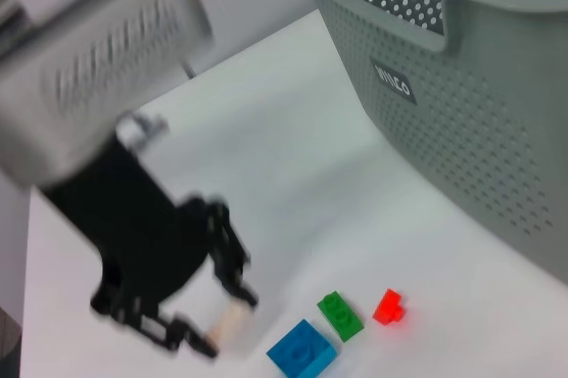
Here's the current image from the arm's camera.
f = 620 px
### If the photo is rotated 180 degrees, on which side of the blue block at (303, 352) does the red block at (389, 311) appear, left or right?
A: left
B: right
A: left

### Suppose the red block at (389, 311) and the blue block at (303, 352) switched positions. On which side of the red block at (389, 311) would the blue block at (303, 352) then be, right or left?
A: right
B: left
A: right

